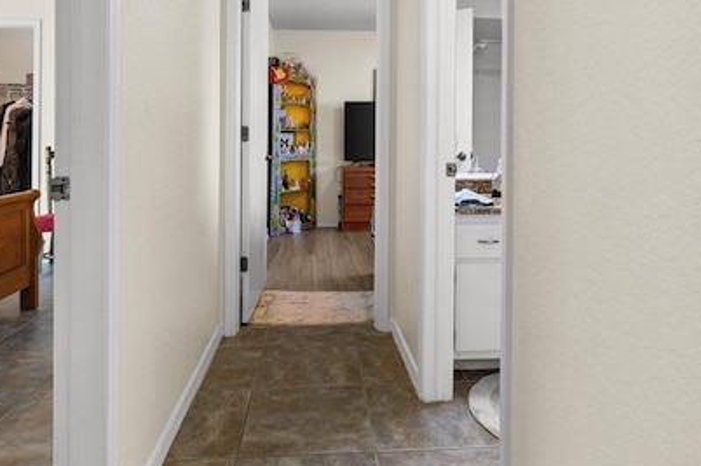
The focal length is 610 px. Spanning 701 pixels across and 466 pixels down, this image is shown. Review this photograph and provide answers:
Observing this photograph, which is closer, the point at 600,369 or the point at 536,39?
the point at 600,369

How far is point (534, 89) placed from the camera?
116 cm

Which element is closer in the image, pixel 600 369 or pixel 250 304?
pixel 600 369

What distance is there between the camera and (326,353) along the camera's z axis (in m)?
3.03

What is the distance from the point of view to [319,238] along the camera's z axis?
729 centimetres

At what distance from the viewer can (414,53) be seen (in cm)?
267

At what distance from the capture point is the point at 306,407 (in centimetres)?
238

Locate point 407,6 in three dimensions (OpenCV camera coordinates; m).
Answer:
(0.27, -1.09, 2.92)

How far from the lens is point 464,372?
2779mm

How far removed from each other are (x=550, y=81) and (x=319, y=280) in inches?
152

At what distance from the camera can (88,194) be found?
4.44 ft

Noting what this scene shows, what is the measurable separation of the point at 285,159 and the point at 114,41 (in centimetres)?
659

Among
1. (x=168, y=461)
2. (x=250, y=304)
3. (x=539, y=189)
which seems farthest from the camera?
(x=250, y=304)

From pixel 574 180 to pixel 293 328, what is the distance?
104 inches

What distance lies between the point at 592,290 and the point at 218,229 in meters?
2.57

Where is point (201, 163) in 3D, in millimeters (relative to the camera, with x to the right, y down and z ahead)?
(-667, -312, 2720)

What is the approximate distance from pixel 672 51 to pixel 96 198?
115 cm

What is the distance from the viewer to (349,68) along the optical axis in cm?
817

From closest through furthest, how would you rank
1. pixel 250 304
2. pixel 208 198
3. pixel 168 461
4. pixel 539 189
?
pixel 539 189 < pixel 168 461 < pixel 208 198 < pixel 250 304

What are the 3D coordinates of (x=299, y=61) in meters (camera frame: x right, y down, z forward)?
(-0.68, -2.26, 8.07)

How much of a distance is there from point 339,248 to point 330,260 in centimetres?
78

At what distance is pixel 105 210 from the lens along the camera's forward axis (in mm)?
1371

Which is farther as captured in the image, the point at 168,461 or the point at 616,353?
the point at 168,461
